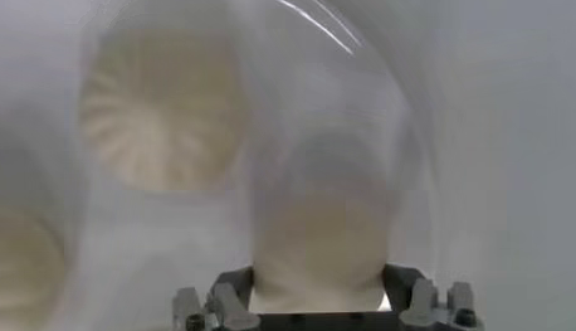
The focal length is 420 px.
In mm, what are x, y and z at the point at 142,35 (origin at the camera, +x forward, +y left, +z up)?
(209, 71, 63)

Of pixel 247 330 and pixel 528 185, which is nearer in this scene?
pixel 247 330

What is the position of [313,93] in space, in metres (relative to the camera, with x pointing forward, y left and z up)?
(0.231, -0.015, 0.039)

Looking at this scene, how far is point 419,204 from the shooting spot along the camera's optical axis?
248 millimetres

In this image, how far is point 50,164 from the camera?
21.5 cm

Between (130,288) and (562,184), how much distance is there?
0.959 feet

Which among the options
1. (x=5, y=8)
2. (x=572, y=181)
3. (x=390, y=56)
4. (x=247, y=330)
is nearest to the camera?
(x=247, y=330)

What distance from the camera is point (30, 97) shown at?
20.9 cm

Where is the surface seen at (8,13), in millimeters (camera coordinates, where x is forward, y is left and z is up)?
(198, 127, 69)

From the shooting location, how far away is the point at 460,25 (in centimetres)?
26.2

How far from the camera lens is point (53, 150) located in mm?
214

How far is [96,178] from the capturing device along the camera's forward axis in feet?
0.72

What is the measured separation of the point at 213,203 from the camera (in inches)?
9.17

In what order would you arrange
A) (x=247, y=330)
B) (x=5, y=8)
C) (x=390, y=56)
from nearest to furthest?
1. (x=247, y=330)
2. (x=5, y=8)
3. (x=390, y=56)

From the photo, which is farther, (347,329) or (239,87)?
(239,87)

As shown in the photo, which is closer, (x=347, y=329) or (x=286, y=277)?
(x=347, y=329)

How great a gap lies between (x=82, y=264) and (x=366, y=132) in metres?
0.17

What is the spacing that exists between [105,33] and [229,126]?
75mm

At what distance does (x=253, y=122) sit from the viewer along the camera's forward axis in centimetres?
23.3

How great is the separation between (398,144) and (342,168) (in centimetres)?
3.6

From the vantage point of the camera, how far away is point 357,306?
227mm

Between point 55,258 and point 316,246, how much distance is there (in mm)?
136

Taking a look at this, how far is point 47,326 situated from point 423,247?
21.6cm
